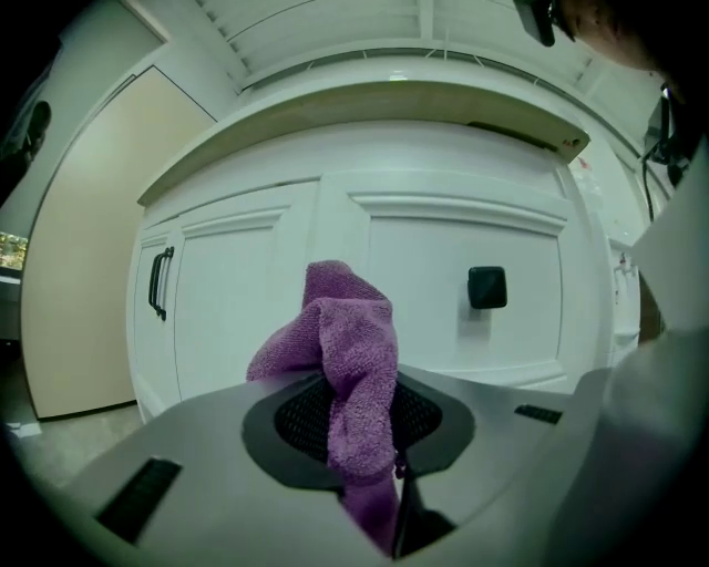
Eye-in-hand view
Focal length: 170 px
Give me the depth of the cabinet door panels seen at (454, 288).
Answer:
Approximately 12.0 cm.
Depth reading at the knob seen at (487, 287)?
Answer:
The knob seen at (487, 287) sits about 9.9 cm away.
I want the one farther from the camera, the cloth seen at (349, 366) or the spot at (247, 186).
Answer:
Looks like the spot at (247, 186).
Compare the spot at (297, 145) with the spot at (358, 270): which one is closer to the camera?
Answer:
That's the spot at (358, 270).
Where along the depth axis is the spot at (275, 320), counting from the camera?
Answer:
14.1 cm from the camera.
